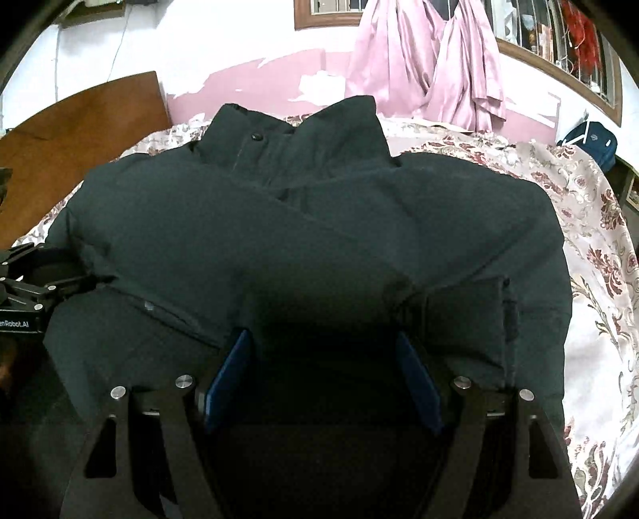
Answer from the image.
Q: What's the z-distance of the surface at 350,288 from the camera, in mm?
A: 116 mm
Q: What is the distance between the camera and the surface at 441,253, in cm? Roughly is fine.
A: 12 cm
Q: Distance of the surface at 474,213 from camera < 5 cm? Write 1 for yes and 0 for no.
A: 0
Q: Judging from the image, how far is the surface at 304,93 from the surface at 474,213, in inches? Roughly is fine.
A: 44 in
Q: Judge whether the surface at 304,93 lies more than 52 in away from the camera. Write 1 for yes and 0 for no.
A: 0
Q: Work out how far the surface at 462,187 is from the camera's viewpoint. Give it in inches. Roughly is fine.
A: 5 in
